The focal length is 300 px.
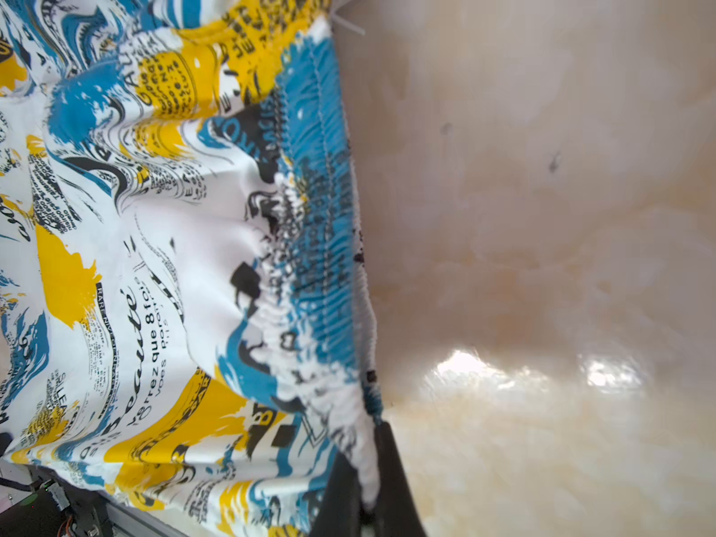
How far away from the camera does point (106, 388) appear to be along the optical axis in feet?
0.672

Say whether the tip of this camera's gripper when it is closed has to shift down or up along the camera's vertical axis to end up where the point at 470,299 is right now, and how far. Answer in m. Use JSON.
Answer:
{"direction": "up", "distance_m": 0.038}

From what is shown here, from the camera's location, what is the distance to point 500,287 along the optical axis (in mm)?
115

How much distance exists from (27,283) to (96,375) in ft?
0.297

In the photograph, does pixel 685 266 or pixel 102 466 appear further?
pixel 102 466

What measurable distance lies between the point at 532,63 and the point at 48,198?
278 mm

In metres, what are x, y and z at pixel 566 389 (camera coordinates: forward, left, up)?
(0.111, -0.079, -0.042)

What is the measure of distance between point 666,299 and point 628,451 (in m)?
0.054

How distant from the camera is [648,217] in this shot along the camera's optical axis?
0.298ft

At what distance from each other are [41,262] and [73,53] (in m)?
0.154

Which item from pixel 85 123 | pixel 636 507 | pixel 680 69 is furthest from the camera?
pixel 85 123

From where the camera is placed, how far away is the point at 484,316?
0.393 feet

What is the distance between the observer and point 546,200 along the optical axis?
102mm

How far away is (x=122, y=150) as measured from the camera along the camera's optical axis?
14.7 centimetres

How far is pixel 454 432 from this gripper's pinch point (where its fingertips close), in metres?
0.062

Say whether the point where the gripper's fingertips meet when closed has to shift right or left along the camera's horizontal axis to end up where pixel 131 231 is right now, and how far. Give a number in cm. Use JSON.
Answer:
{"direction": "left", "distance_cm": 12.7}

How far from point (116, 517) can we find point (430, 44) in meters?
0.504

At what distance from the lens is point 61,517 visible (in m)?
0.371

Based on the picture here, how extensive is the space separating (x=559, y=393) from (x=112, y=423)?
241 mm

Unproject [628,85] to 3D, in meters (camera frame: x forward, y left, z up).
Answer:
(0.087, -0.081, 0.051)

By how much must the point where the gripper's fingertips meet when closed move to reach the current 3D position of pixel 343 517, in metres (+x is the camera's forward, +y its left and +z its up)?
(-0.034, 0.004, 0.003)

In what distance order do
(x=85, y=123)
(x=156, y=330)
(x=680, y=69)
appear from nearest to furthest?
(x=680, y=69)
(x=85, y=123)
(x=156, y=330)

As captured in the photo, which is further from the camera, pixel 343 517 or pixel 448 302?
pixel 448 302

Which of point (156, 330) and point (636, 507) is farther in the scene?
point (156, 330)

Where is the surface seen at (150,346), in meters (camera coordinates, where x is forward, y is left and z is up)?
(0.189, 0.128, -0.045)

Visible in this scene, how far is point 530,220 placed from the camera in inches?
4.16

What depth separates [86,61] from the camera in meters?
0.144
